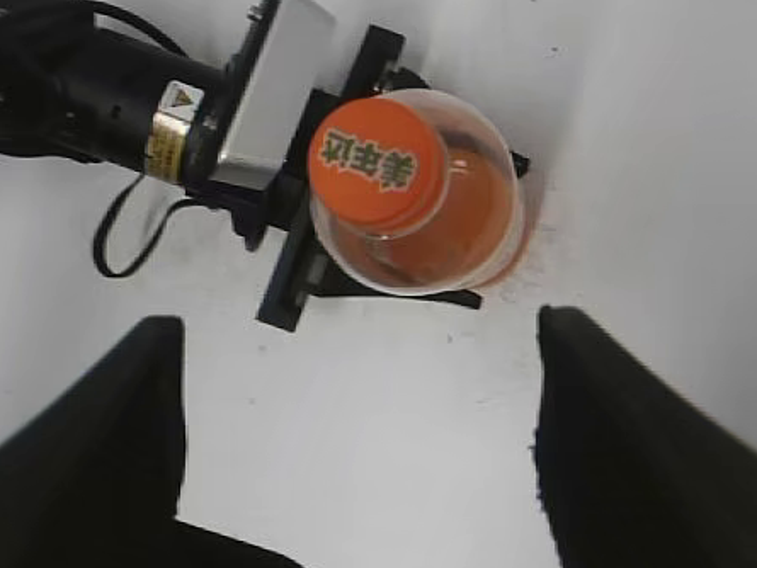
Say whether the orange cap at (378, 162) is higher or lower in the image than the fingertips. In the image, the orange cap at (378, 162) appears higher than the fingertips.
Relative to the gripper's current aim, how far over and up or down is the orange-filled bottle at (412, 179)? Slide 1.2 cm to the right and 0.3 cm up.
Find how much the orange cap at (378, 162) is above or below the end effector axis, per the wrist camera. Just 0.6 cm up.
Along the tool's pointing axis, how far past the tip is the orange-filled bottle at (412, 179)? Around 6.7 cm to go.
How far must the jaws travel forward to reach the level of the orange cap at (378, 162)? 6.9 cm more.
